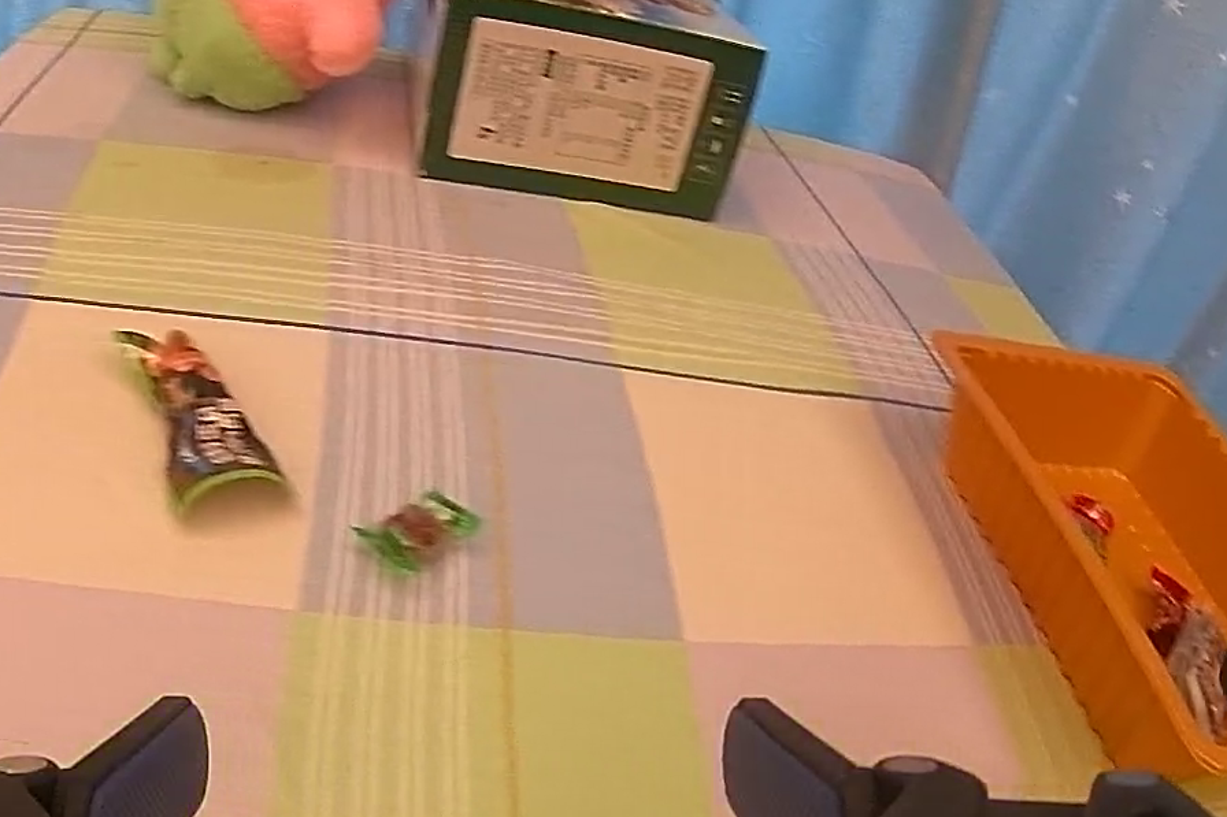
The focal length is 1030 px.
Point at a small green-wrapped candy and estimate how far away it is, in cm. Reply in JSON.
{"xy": [418, 533], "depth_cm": 38.4}
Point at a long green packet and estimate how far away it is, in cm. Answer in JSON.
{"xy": [206, 439], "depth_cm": 39.3}
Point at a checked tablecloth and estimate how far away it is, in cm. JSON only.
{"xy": [496, 697], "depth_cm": 35.2}
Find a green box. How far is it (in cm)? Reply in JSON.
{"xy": [589, 111], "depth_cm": 60.6}
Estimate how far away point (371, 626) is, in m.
0.365
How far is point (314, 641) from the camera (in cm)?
35.4
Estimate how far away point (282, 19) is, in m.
0.597
